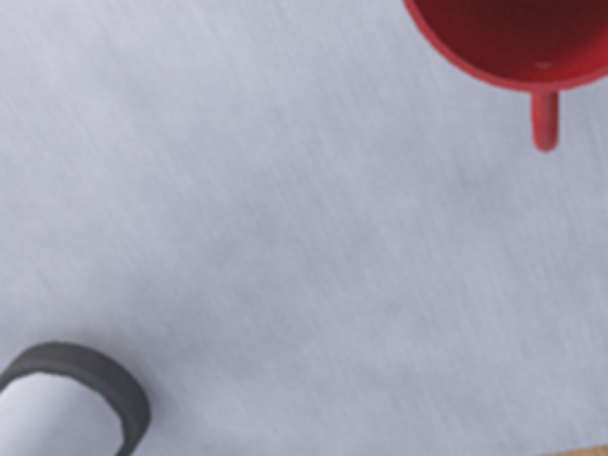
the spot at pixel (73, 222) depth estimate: 435 millimetres
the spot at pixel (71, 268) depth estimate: 451 millimetres
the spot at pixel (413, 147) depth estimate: 357 millimetres
